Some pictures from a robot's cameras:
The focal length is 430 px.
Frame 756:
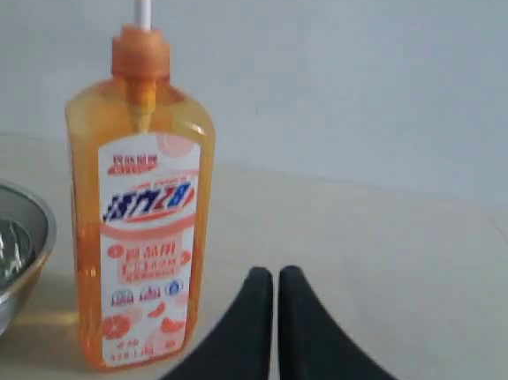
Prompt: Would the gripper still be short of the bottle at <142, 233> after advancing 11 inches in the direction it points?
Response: no

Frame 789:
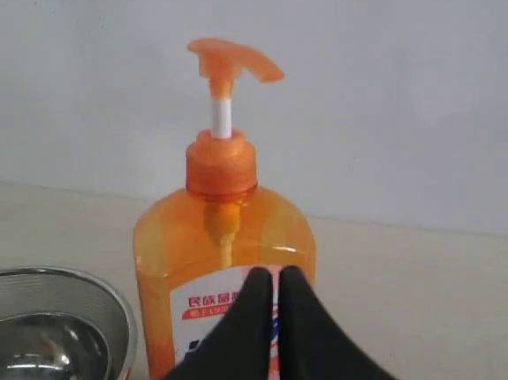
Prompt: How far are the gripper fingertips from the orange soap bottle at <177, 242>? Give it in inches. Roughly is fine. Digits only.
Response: 4

